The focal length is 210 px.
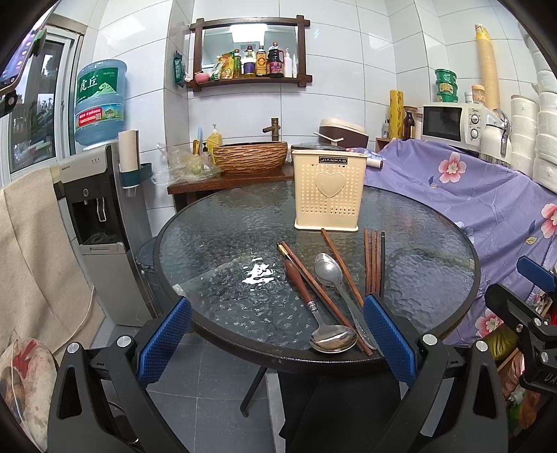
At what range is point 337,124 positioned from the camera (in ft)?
3.484

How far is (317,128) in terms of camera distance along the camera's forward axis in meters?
1.267

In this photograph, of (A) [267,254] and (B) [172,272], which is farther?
(A) [267,254]

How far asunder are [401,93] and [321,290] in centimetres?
146.8

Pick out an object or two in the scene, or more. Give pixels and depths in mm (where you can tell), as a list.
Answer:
- woven basin [250,159]: 910 mm
- cream utensil holder [329,194]: 395 mm
- purple flowered cloth [487,195]
- water dispenser [94,216]
- wooden-handled spoon [315,310]: 234 mm
- steel spoon [329,270]: 282 mm

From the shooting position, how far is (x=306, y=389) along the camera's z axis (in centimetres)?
28.1

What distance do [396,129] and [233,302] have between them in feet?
4.705

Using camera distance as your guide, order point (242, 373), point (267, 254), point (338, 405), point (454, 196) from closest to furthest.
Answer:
point (338, 405)
point (267, 254)
point (454, 196)
point (242, 373)

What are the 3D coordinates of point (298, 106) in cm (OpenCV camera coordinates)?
(12.8, -82.1, 118.9)

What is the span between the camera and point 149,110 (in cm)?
74.8

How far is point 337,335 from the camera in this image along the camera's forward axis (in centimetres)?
18.7

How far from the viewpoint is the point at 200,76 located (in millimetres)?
943

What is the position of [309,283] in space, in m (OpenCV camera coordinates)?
(0.041, 0.066, 0.278)

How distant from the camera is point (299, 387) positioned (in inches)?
11.80

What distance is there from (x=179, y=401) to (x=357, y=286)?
2.891ft

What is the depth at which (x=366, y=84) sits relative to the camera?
114.0 centimetres

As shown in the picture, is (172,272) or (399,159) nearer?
(172,272)

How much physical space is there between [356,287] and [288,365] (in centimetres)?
14.5
